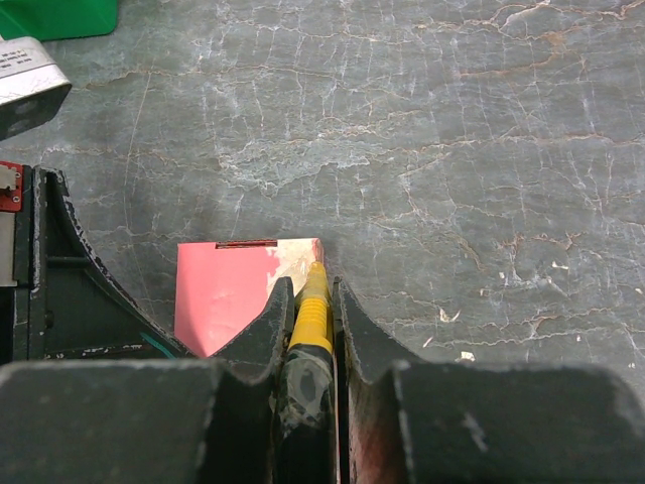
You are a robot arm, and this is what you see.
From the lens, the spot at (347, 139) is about 10.0 inches away.
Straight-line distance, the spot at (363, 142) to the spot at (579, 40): 6.3 inches.
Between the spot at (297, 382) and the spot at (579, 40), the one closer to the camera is the spot at (297, 382).
